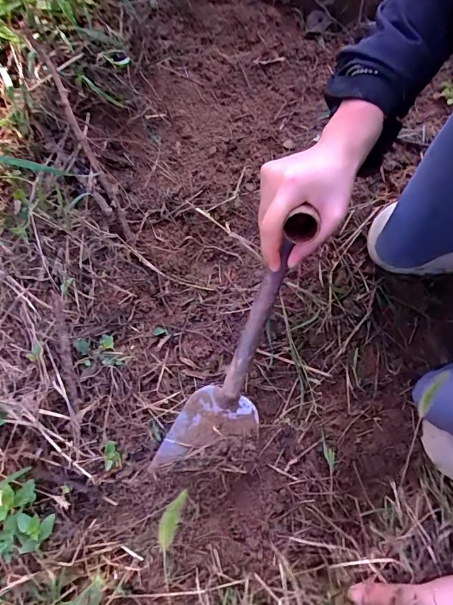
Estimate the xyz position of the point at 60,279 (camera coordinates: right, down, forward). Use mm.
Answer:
(-205, -28, 487)

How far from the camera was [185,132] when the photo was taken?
553mm

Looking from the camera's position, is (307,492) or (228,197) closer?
(307,492)

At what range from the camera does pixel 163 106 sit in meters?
0.553

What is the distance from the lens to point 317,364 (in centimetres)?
47.7

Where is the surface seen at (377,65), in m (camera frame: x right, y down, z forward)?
(0.126, -0.198, 0.329)

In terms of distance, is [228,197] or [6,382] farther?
[228,197]

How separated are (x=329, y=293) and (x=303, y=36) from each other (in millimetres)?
388

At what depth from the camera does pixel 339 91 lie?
13.52 inches

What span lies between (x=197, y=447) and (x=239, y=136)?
0.403 meters

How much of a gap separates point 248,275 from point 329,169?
0.691 ft

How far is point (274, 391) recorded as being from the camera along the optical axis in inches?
18.50

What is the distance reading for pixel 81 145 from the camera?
0.480m

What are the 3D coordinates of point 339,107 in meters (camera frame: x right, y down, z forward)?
(0.100, -0.174, 0.351)

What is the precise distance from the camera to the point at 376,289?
19.67 inches

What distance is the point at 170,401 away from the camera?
1.520 feet

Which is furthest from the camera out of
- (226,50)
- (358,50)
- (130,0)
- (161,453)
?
(226,50)

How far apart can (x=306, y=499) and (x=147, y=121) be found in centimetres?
52.6

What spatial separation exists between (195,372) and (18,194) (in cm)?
30.4

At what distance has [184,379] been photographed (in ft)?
1.547

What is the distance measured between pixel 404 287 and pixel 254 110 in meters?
0.319

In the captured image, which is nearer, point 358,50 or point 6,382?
point 358,50

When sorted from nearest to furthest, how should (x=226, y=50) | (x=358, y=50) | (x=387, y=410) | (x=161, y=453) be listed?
(x=358, y=50)
(x=161, y=453)
(x=387, y=410)
(x=226, y=50)
